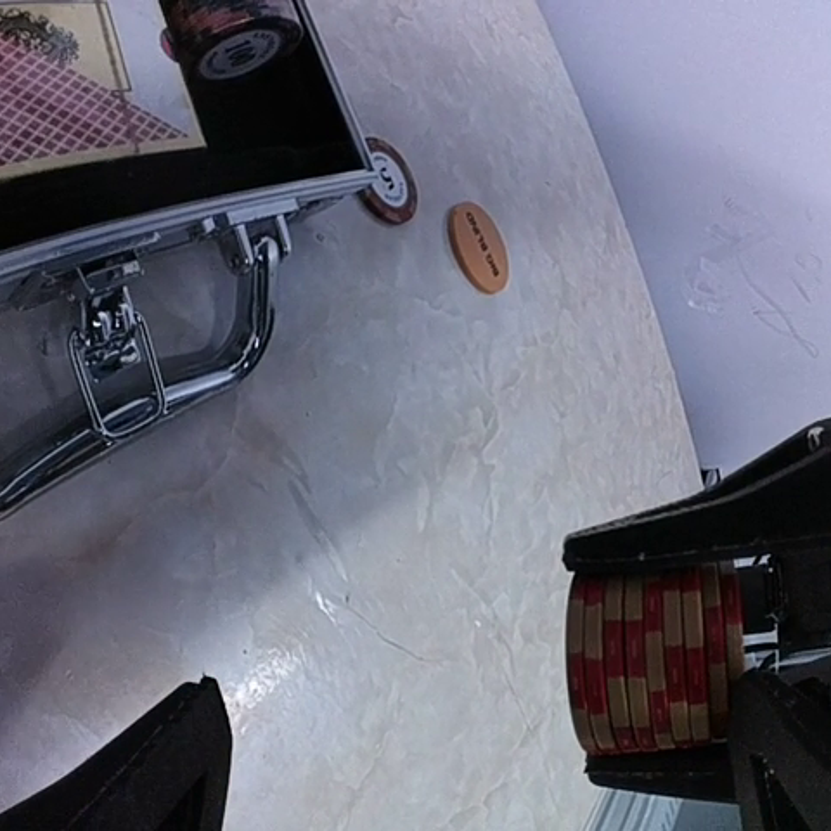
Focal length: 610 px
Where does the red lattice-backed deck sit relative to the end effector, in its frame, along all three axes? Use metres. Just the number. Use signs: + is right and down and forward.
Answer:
[-0.094, -0.108, 0.054]
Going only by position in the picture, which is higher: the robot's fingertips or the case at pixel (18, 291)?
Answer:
The case at pixel (18, 291).
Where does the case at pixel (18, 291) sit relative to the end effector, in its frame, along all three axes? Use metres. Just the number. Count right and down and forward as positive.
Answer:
[-0.090, -0.067, 0.035]
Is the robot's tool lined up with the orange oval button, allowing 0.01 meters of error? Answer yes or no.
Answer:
No.
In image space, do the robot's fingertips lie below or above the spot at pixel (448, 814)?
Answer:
Above.
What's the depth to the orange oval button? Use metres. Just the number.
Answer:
0.291
